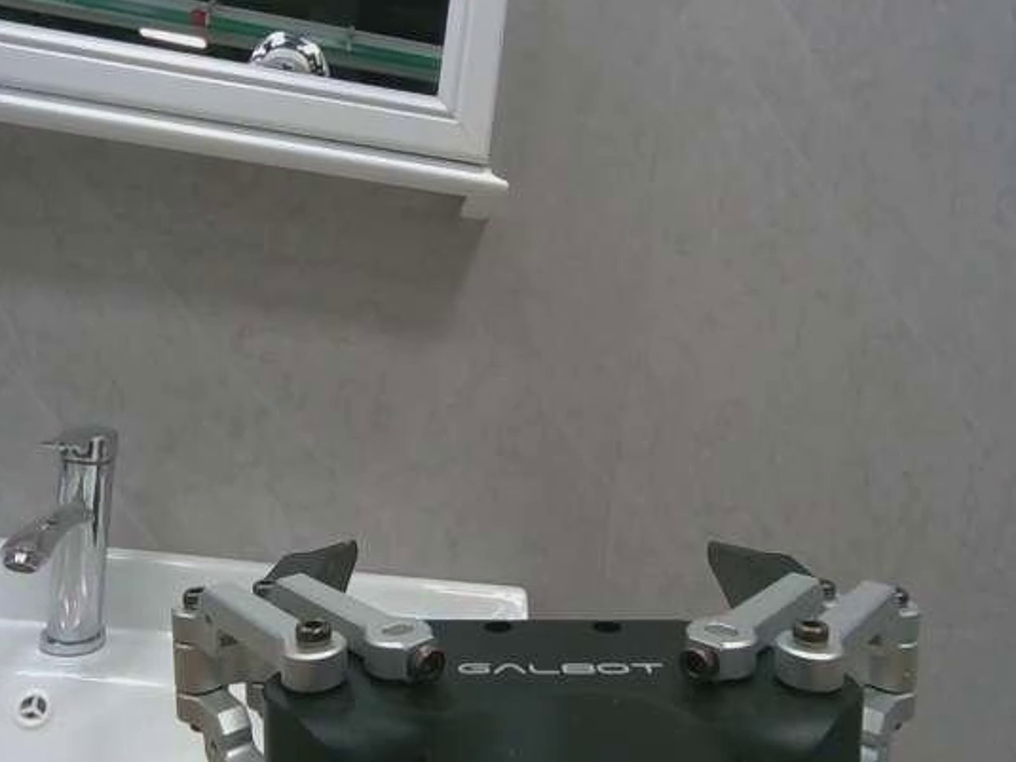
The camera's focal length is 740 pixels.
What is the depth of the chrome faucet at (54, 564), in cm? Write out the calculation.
True span ≈ 18.8 cm
Endpoints: (49, 652), (62, 436)
Span in the image = √((62 - 49)² + (652 - 436)²) = 216 px
Depth = focal length · true span / span in the image = 740 · 18.8 / 216 = 64.4 cm
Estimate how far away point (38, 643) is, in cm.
63.1
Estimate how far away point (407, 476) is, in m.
0.736
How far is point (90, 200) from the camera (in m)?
0.685
